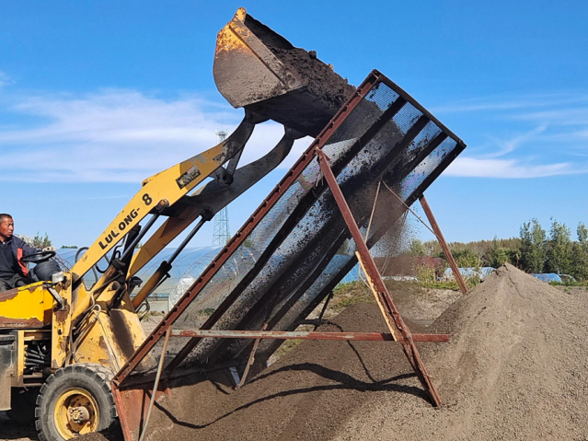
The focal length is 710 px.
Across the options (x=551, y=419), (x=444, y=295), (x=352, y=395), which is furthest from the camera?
(x=444, y=295)

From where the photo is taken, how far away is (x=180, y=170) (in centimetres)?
725

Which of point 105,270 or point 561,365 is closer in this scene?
point 561,365

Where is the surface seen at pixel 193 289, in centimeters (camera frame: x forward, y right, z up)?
(630, -89, -61)

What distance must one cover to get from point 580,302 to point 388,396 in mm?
2041

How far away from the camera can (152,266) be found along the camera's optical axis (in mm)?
29615

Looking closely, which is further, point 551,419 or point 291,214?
point 291,214

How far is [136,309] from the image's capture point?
8.39m

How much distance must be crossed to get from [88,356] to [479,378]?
4.35 m

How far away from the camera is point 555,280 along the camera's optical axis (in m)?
22.8

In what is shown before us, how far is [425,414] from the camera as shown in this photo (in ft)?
17.6

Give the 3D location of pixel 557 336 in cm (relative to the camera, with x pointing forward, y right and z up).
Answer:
(584, 218, -96)

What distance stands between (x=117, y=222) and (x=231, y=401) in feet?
7.65

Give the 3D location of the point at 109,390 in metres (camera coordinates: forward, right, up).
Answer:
(7.13, -1.87, -1.72)

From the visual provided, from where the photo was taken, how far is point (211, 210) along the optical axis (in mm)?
7631

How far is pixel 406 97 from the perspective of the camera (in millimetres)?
6230

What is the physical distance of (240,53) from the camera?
21.1ft

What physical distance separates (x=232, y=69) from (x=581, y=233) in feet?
113

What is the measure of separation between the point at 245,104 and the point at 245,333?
6.82 feet

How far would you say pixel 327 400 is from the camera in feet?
19.9

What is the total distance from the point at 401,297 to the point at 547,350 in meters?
2.66

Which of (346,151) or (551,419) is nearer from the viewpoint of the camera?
(551,419)

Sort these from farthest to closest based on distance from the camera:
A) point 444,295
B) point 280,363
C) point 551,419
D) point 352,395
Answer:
point 444,295
point 280,363
point 352,395
point 551,419
